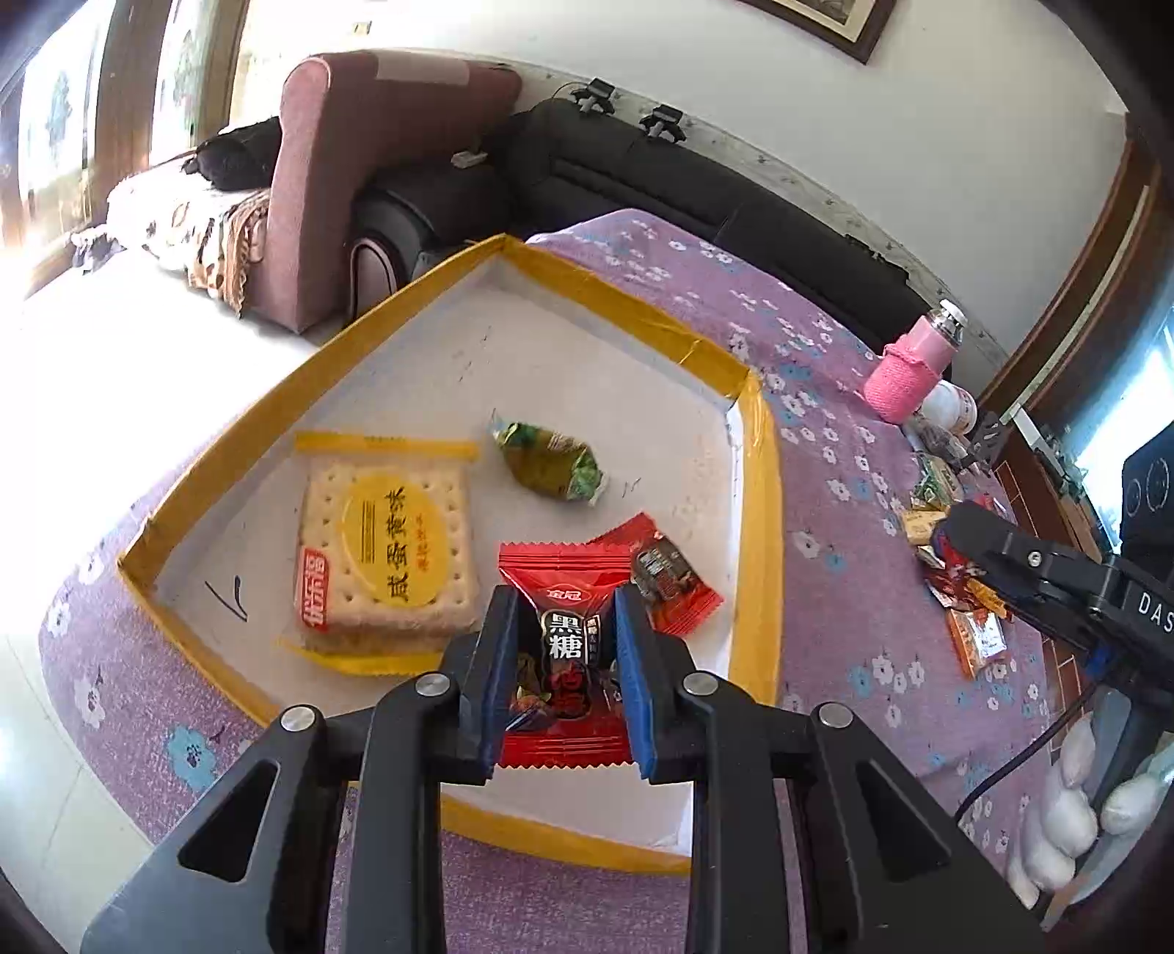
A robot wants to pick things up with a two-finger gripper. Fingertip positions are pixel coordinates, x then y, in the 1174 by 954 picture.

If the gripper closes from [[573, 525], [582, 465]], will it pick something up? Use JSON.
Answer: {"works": true}

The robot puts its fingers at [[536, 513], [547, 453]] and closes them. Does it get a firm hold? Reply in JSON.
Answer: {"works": true}

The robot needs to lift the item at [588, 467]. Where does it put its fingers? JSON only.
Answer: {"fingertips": [[451, 460], [625, 498]]}

